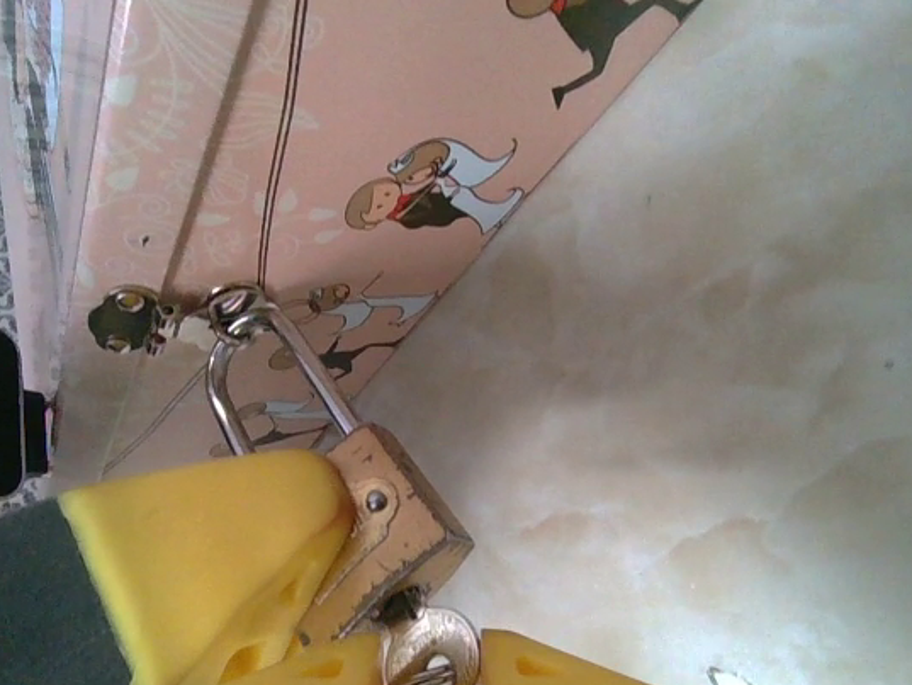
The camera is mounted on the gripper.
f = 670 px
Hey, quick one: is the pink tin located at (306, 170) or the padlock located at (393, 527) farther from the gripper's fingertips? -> the pink tin
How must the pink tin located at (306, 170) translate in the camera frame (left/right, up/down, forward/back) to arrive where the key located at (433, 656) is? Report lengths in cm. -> right 2.2 cm, down 7.5 cm, back 2.3 cm
